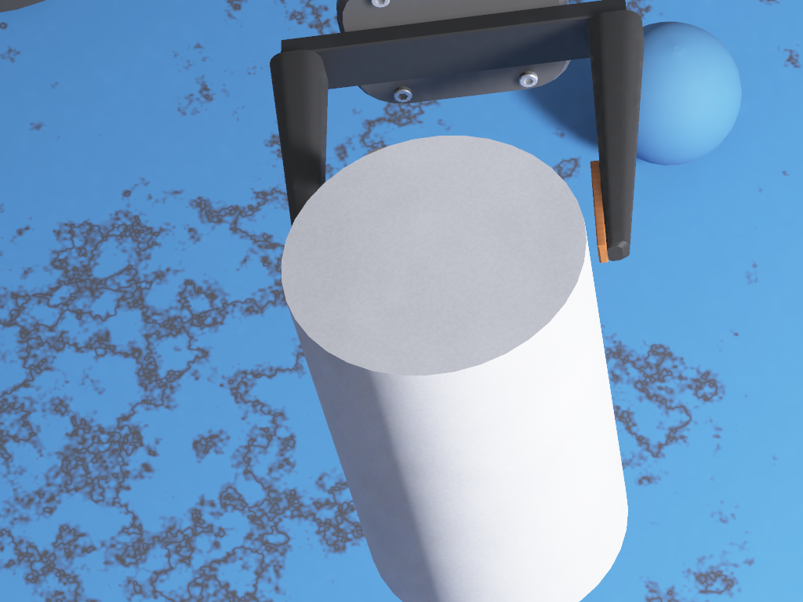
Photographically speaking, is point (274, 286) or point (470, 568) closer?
point (470, 568)

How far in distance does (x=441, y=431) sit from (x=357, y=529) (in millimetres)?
344

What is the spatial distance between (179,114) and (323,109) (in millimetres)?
338

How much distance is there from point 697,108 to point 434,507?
0.39 meters

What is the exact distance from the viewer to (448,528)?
0.48 m

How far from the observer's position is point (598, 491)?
0.50m

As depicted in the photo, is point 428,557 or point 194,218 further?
point 194,218

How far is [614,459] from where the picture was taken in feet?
1.66

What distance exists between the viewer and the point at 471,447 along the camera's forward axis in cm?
45.9

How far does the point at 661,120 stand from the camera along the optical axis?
0.84 m

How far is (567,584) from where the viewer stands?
0.51 m

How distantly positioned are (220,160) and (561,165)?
138 millimetres

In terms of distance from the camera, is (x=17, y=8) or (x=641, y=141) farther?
(x=17, y=8)

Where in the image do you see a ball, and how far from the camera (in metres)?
(684, 94), 0.834 metres

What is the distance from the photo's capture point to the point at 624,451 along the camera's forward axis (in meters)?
0.81

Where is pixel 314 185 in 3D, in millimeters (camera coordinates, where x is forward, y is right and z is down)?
(540, -22, -29)

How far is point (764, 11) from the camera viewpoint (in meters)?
0.92

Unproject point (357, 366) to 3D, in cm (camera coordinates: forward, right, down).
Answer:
(44.3, -0.9, 1.3)
